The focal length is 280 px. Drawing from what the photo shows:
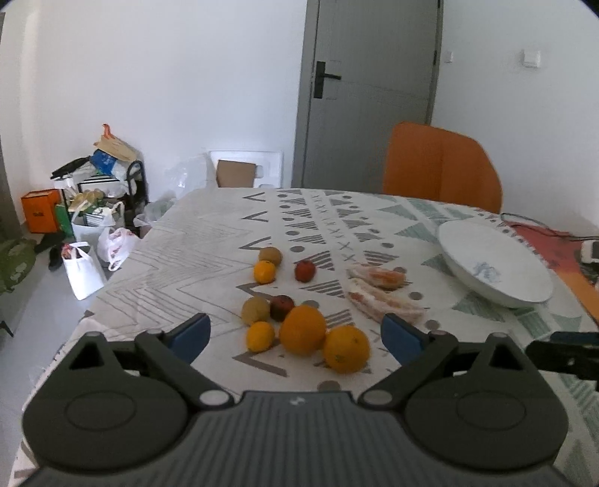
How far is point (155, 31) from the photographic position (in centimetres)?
115.8

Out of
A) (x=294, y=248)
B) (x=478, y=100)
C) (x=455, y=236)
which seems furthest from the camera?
(x=478, y=100)

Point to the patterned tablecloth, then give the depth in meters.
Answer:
(209,258), 0.333 meters

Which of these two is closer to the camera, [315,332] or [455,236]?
[315,332]

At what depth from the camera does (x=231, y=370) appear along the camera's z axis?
20.7 centimetres

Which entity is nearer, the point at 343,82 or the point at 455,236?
the point at 455,236

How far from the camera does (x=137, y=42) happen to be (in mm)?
1174

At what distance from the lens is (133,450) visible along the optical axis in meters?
0.04

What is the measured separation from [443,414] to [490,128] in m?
1.51

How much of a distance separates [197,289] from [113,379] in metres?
0.23

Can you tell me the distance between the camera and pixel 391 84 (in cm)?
146.4

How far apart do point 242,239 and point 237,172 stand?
1406 mm

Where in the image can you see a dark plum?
(281, 306)

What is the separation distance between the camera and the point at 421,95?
150.0 cm

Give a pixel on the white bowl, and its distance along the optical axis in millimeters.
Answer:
(493, 262), 368 millimeters

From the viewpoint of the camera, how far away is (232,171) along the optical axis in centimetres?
165.9

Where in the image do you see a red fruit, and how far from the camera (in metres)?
(304, 271), 0.308 metres

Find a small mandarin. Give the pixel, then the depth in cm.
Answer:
(261, 336), 22.3 cm

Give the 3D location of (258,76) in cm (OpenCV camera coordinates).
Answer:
(-23.0, -103.4, 141.6)

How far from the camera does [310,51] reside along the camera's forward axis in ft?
4.37

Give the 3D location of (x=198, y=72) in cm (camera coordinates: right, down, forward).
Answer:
(-59.6, -107.5, 136.2)

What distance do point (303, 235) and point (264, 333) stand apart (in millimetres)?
197

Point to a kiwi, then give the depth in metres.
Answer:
(270, 254), 0.319 metres
